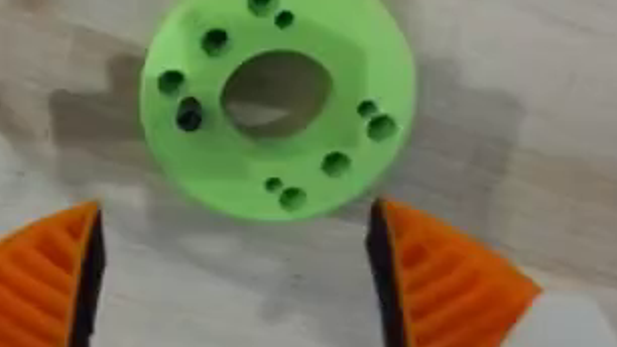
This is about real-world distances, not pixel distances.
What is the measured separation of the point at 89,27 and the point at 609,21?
6.80 inches

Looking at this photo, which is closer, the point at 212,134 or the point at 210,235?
the point at 212,134

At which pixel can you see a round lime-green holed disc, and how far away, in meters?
(281, 85), 0.255 meters

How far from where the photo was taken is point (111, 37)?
0.793 ft

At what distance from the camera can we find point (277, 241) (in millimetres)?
284

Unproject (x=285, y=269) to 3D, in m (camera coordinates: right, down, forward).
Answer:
(-0.010, 0.038, 0.290)

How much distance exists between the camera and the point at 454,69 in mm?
261

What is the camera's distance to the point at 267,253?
11.26 inches

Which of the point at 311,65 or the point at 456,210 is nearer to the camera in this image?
the point at 311,65

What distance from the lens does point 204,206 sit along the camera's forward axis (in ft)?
0.899

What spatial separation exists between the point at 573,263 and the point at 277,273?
11.6cm

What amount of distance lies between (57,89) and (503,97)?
155mm

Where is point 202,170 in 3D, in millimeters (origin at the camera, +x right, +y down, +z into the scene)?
(-36, -1, 245)

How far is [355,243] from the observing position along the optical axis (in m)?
0.289

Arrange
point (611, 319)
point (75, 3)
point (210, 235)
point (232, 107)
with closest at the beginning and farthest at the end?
1. point (75, 3)
2. point (232, 107)
3. point (210, 235)
4. point (611, 319)

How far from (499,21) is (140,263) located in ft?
0.512

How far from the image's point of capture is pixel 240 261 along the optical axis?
28.7cm

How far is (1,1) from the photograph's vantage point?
23.2cm
